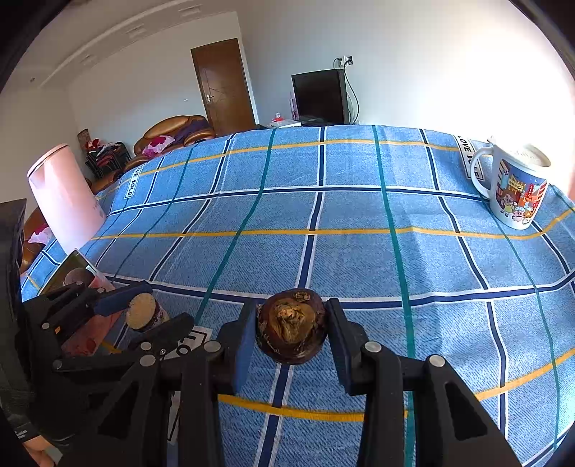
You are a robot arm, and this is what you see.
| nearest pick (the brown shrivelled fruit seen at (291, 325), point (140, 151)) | the brown shrivelled fruit seen at (291, 325) |
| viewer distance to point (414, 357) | 10.7 centimeters |
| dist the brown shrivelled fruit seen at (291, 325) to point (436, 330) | 9.9 centimeters |
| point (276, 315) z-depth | 10.2 centimeters |
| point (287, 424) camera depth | 9.5 centimeters |
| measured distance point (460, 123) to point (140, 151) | 398.0 centimeters |
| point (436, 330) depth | 11.4 centimeters |
